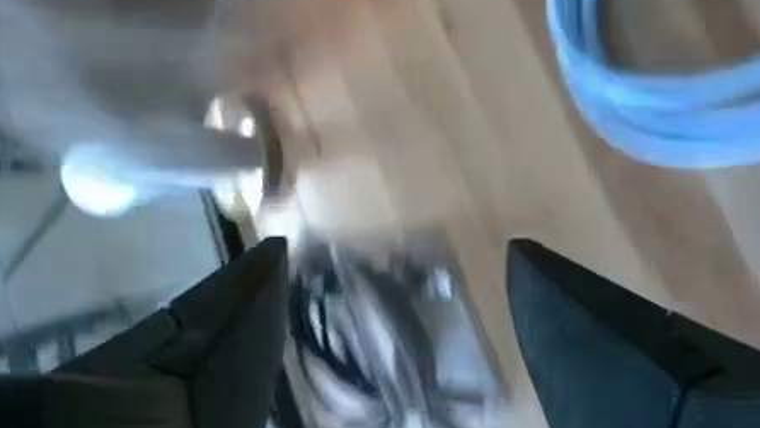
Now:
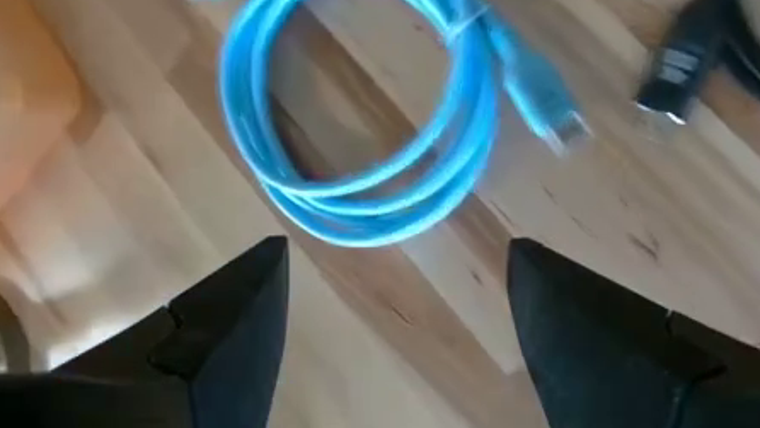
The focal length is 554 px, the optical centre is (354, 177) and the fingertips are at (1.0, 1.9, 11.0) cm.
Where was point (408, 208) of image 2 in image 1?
[731, 135]
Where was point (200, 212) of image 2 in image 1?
[479, 79]
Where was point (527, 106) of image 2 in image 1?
out of view
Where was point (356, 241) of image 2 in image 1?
[657, 154]
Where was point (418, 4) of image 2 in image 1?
out of view
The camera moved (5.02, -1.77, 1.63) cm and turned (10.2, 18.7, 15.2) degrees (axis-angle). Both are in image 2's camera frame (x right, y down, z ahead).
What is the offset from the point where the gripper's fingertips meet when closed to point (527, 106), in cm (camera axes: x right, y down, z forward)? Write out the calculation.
Same point in image 1: out of view, so can't triangulate
Estimated depth ≈ 21.2 cm
Right of the camera = (x - centre x) · depth / focal length = (527 - 354) · 21.2 / 554 = 6.6 cm
Down from the camera = (y - centre y) · depth / focal length = (106 - 177) · 21.2 / 554 = -2.7 cm
Offset = (right, down, depth) - fingertips = (6.6, -2.7, 21.2) - (1.0, 1.9, 11.0) = (5.6, -4.6, 10.2) cm
Between the fingers? no
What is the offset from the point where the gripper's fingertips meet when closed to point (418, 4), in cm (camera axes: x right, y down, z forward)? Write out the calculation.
Same point in image 1: out of view, so can't triangulate
Estimated depth ≈ 23.4 cm
Right of the camera = (x - centre x) · depth / focal length = (418 - 354) · 23.4 / 554 = 2.7 cm
Down from the camera = (y - centre y) · depth / focal length = (4 - 177) · 23.4 / 554 = -7.3 cm
Offset = (right, down, depth) - fingertips = (2.7, -7.3, 23.4) - (1.0, 1.9, 11.0) = (1.7, -9.2, 12.4) cm
Between the fingers? no
